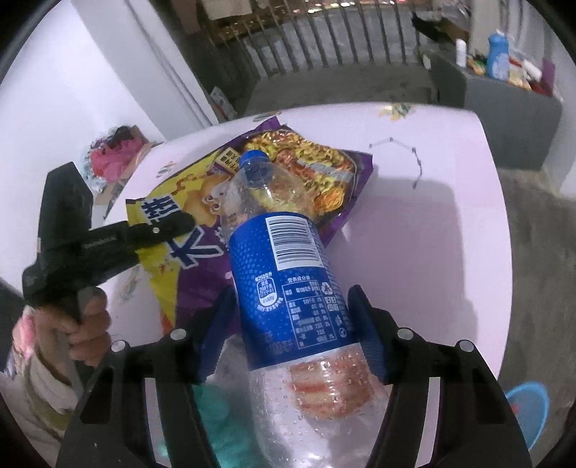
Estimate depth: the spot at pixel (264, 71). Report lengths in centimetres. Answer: 193.3 centimetres
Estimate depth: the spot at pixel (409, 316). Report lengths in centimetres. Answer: 11.3 centimetres
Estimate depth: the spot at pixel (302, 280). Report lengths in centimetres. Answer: 9.6 centimetres
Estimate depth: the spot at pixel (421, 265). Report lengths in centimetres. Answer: 12.6 centimetres
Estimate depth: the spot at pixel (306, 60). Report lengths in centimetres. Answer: 173.0 centimetres
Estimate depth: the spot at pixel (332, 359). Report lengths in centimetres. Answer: 7.9 centimetres
